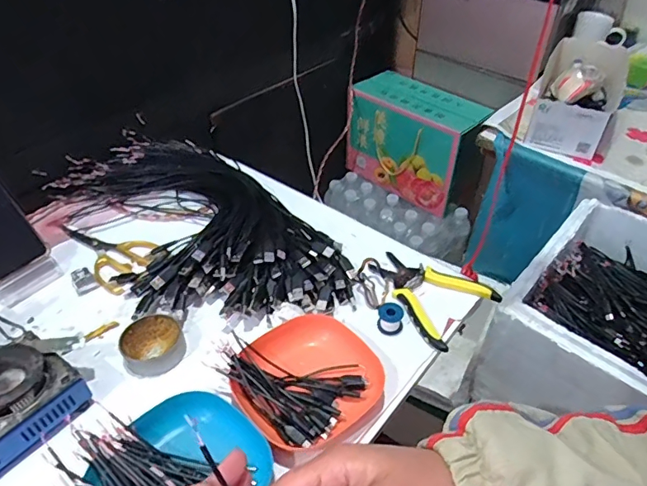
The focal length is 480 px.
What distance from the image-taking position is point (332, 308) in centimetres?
58.2

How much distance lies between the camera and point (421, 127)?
3.461ft

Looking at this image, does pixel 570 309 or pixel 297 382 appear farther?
pixel 570 309

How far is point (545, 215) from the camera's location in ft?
2.859

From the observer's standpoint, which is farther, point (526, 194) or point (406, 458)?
point (526, 194)

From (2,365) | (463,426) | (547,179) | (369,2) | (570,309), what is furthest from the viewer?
(369,2)

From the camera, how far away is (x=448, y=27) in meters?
1.072

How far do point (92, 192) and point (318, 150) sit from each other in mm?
512

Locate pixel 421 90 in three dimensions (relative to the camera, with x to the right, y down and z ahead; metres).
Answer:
(0.235, -0.365, 1.130)

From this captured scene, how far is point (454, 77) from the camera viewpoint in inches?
43.47

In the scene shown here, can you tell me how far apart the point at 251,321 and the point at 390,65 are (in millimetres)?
948

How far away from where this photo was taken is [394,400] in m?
0.491

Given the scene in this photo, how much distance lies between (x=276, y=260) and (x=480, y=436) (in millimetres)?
353

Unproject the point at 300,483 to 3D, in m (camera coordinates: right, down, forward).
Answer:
(-0.012, 0.135, 0.271)

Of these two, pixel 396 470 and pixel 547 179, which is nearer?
pixel 396 470

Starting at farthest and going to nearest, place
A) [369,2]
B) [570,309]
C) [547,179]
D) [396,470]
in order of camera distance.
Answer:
[369,2], [547,179], [570,309], [396,470]

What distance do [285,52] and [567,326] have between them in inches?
27.46

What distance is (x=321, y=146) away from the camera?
43.93 inches

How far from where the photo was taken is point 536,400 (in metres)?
0.652

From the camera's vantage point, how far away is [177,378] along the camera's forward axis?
522 mm

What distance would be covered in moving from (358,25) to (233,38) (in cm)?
31.7

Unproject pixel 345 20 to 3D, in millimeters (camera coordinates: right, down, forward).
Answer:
(49, -486, 1043)

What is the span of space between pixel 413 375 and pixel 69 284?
1.431 feet
